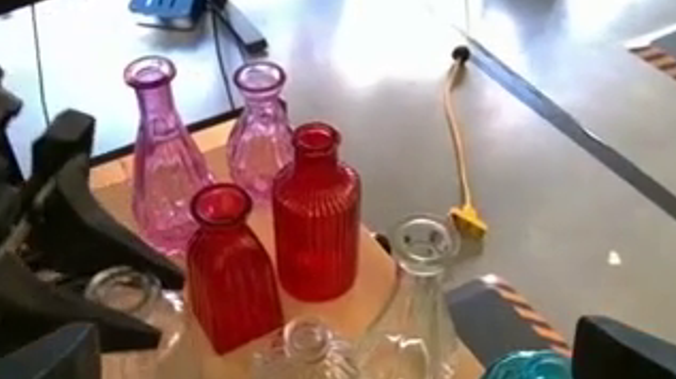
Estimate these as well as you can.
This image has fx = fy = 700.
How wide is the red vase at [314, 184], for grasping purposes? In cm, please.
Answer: 5.5 centimetres
